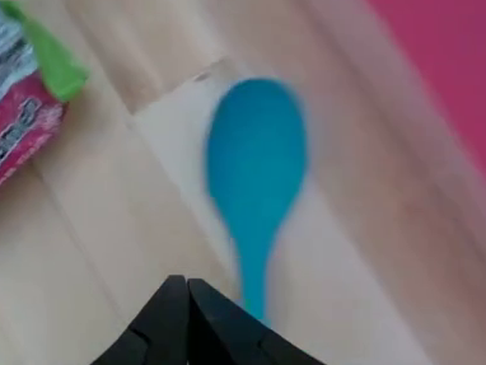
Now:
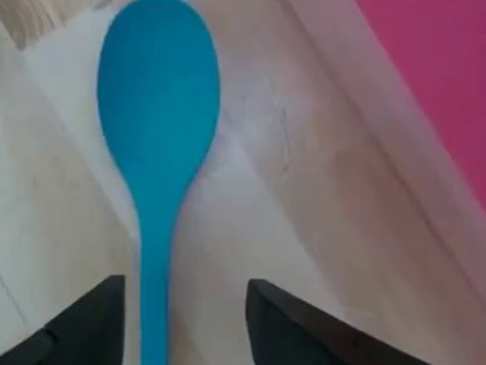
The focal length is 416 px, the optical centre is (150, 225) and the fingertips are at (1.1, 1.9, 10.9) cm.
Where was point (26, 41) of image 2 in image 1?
[136, 106]
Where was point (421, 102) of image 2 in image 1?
[478, 161]
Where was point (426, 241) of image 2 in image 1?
[485, 276]
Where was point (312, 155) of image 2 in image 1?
[383, 204]
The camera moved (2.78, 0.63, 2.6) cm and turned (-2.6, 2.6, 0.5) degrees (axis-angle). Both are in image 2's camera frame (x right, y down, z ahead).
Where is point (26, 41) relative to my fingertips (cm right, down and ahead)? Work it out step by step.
Same point in image 1: (136, 106)
Lens distortion: small
Without the rotation = (136, 106) rotated by (2.6, -2.6, -0.5) degrees = (116, 85)
Shift in x = 116 - 26 = 90 px
Pixels from centre = 116 - 150 = -34 px
Depth = (focal length * move right - pixels from centre * move ahead) / shift = (416 * 2.78 - (-34) * 2.6) / 90 = (1156.48 - (-88.4)) / 90 = 1244.88 / 90 = 13.8 cm
Right of the camera = (x - centre x) * depth / focal length = (26 - 150) * 13.8 / 416 = -4.1 cm
Down from the camera = (y - centre y) * depth / focal length = (41 - 225) * 13.8 / 416 = -6.1 cm
Offset = (right, down, depth) - fingertips = (-4.1, -6.1, 13.8) - (1.1, 1.9, 10.9) = (-5.2, -8.0, 2.9) cm
Is that point where the fingertips would close? no
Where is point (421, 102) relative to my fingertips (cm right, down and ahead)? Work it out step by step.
Same point in image 1: (478, 161)
Lens distortion: small
Without the rotation = (478, 161) rotated by (2.6, -2.6, -0.5) degrees = (450, 141)
Shift in y = 141 - 102 = 39 px
Pixels from centre = 141 - 225 = -84 px
Depth = (focal length * move down - pixels from centre * move ahead) / shift = (416 * 0.63 - (-84) * 2.6) / 39 = (262.08 - (-218.4)) / 39 = 480.48 / 39 = 12.3 cm
Right of the camera = (x - centre x) * depth / focal length = (421 - 150) * 12.3 / 416 = 8.0 cm
Down from the camera = (y - centre y) * depth / focal length = (102 - 225) * 12.3 / 416 = -3.6 cm
Offset = (right, down, depth) - fingertips = (8.0, -3.6, 12.3) - (1.1, 1.9, 10.9) = (6.9, -5.5, 1.4) cm
Is that point where the fingertips would close? no
